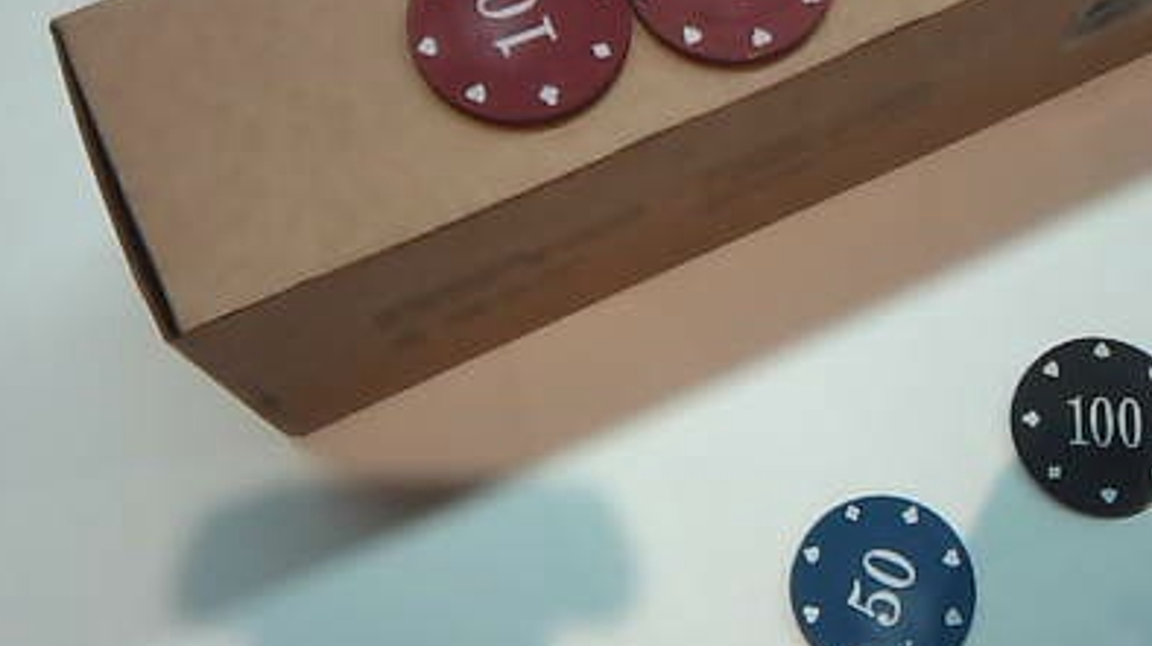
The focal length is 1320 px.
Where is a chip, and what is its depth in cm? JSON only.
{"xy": [884, 589], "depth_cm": 27.7}
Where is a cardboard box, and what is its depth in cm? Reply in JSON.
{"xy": [337, 238], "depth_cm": 22.3}
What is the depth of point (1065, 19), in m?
0.273
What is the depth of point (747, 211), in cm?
28.5
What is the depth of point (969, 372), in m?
0.293
